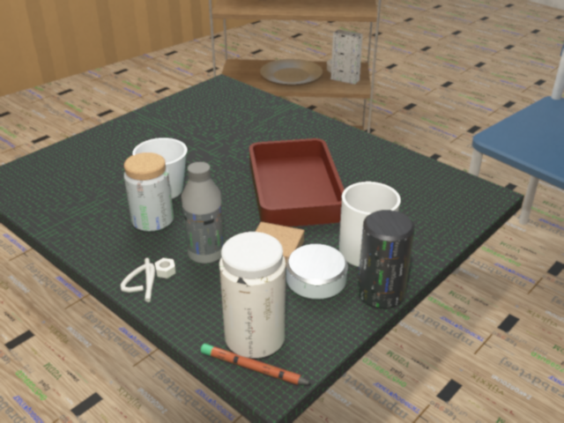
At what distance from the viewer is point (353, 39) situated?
7.605ft

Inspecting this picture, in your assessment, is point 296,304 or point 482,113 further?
point 482,113

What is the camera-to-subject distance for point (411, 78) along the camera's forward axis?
316.2 centimetres

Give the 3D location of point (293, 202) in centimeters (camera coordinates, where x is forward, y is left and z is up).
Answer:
(108.6, -1.8, 1.5)

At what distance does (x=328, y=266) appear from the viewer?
90.3 cm

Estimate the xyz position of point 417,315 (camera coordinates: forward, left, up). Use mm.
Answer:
(1851, -382, -295)

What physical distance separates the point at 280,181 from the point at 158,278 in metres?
0.30

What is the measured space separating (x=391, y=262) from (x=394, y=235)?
3.9 cm

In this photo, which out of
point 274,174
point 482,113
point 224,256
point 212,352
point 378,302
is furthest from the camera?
point 482,113

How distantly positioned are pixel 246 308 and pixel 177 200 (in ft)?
1.26

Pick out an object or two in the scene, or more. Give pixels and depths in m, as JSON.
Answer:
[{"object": "marker", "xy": [254, 365], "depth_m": 0.791}]

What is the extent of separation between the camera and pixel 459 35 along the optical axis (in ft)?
11.91

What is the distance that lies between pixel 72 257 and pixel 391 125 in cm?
200.8

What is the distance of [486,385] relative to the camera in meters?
1.65

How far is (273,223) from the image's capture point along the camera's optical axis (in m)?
1.03

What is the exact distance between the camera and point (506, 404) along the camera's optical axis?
1.60m

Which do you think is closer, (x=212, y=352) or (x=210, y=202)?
(x=212, y=352)

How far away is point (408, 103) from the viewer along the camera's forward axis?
2945 mm
